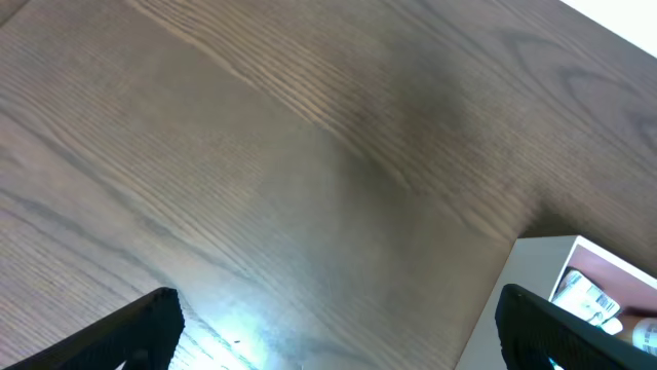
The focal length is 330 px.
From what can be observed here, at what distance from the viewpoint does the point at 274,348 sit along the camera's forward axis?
346 millimetres

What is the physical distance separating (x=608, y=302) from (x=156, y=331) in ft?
1.415

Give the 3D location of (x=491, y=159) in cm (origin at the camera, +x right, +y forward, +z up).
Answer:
(19.5, 40.3, 3.1)

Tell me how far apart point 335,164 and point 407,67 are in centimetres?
15.7

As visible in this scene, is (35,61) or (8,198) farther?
(35,61)

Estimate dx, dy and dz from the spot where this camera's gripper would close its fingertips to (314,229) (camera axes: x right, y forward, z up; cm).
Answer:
(-1.7, 27.7, -1.5)

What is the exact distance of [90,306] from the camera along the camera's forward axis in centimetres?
34.1

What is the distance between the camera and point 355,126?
398 mm

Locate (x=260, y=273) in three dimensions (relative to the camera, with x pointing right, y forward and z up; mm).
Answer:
(-76, 359, -95)

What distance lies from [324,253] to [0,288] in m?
0.333

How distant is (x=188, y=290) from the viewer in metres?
0.351

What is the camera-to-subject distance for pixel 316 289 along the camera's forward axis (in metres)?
0.361

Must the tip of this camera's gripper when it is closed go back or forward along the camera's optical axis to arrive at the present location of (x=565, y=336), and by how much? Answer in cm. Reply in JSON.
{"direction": "back", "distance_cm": 2.8}

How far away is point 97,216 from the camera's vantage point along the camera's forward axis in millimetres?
357

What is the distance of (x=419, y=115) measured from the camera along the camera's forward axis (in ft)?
1.335

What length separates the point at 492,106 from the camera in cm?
41.7

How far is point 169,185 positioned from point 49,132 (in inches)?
5.88

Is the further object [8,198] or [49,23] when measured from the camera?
[49,23]

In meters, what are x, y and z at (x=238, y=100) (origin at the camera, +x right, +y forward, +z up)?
(-0.109, 0.393, 0.101)

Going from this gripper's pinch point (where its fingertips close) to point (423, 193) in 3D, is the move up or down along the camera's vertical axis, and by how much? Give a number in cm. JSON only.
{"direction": "up", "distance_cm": 2.4}

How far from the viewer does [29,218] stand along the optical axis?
35.2 centimetres

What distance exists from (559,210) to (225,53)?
17.58 inches

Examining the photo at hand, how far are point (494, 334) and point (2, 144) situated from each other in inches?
22.09

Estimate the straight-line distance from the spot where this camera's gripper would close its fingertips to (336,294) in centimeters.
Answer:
27.9

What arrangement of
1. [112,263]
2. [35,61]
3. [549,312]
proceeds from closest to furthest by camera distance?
1. [549,312]
2. [112,263]
3. [35,61]

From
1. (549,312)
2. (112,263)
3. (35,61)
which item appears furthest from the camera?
(35,61)

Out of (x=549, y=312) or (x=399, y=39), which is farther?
(x=399, y=39)
